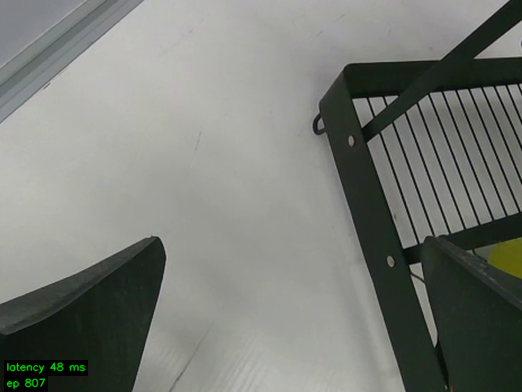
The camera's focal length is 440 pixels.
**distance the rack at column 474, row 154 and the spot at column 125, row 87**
Around 33.5 cm.

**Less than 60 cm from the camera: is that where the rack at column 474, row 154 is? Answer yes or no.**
Yes.

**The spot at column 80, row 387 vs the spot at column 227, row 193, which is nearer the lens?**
The spot at column 80, row 387, I think.

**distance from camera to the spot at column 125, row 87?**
The camera is 36.6 cm from the spot at column 125, row 87.

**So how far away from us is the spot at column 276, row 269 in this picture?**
I'd say 34.5 cm.

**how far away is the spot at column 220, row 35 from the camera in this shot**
It's roughly 40.6 cm from the lens.

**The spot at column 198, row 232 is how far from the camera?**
It's roughly 34.0 cm from the lens.

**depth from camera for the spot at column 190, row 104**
37.5 cm, roughly.

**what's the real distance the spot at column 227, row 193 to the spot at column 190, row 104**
It's about 8.3 cm.

